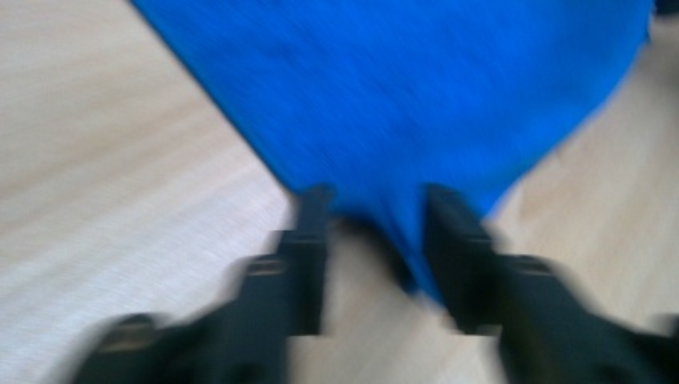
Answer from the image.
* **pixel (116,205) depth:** 12.0 centimetres
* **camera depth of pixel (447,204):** 8.9 centimetres
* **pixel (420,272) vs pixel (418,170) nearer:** pixel (420,272)
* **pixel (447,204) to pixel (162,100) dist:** 12.0 centimetres
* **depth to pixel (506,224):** 17.3 centimetres
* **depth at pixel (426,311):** 14.1 centimetres
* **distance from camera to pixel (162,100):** 14.1 centimetres
